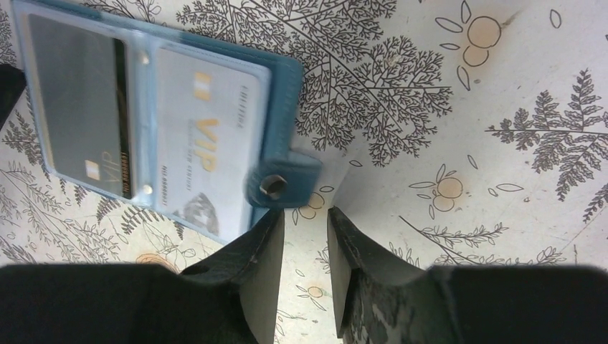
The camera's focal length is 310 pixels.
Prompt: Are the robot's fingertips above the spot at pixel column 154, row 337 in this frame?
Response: yes

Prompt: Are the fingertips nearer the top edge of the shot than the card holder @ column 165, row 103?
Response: no

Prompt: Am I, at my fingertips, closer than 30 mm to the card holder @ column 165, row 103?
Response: no

